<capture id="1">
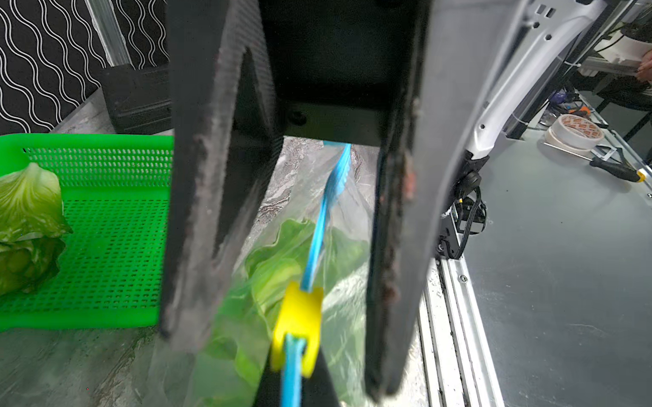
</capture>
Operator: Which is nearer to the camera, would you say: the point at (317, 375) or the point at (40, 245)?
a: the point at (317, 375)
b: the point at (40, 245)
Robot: a
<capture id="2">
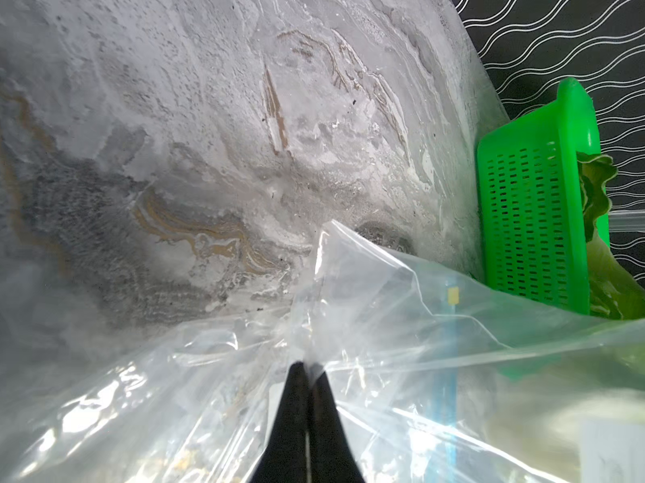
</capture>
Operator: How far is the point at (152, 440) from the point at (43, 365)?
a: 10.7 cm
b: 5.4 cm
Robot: b
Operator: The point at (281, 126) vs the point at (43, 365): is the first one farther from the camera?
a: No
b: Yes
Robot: b
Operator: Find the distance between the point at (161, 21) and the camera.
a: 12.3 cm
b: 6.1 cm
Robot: a
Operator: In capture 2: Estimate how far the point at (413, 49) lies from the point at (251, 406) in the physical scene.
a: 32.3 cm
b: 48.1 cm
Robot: a
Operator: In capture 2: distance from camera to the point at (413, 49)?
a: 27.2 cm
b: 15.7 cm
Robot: a
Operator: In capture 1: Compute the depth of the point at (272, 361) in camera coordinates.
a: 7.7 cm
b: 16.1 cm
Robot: a
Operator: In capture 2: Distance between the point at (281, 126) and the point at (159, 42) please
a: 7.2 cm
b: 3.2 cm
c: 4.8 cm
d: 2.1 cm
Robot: a
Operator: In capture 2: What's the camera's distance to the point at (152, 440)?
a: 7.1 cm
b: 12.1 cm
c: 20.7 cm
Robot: b
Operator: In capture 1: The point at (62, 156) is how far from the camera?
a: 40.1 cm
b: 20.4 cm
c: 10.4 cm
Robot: a
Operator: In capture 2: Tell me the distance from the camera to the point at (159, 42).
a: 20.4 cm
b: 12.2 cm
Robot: b
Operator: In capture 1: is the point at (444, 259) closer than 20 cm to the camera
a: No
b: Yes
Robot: a
